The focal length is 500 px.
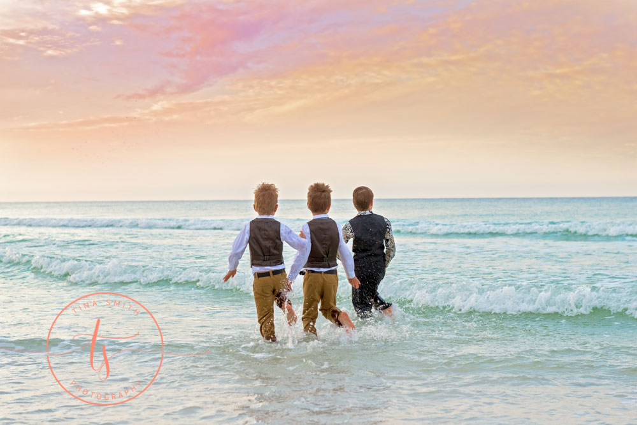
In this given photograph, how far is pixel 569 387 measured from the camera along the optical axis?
4391 millimetres

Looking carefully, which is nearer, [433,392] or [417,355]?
[433,392]

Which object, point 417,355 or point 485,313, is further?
point 485,313

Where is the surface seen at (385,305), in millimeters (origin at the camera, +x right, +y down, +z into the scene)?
(895, 1239, 6648)

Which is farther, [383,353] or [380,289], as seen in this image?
[380,289]

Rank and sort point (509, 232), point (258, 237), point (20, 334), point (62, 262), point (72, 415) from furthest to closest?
point (509, 232) > point (62, 262) > point (20, 334) > point (258, 237) > point (72, 415)

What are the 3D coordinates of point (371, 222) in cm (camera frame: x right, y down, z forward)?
(65, 13, 616)

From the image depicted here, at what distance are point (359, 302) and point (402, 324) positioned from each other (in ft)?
2.66

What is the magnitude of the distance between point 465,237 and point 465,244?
175 inches

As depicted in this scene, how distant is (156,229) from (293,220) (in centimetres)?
887

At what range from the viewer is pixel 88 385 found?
4609 mm

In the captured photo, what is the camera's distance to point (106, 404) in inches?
162

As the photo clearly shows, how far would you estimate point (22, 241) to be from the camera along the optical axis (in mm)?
20906

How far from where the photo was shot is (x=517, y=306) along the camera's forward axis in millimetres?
7785

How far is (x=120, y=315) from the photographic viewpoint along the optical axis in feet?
25.2

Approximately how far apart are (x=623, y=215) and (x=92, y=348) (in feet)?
187

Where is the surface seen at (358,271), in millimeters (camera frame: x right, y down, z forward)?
(510, 738, 6285)

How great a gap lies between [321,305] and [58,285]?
7.69 meters

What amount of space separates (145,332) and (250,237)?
2.43 meters

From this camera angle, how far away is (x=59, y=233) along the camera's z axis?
28.3 metres

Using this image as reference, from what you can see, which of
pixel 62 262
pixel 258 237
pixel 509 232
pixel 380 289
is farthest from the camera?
pixel 509 232

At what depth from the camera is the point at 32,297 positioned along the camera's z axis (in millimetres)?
9258

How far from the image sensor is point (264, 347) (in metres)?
5.70
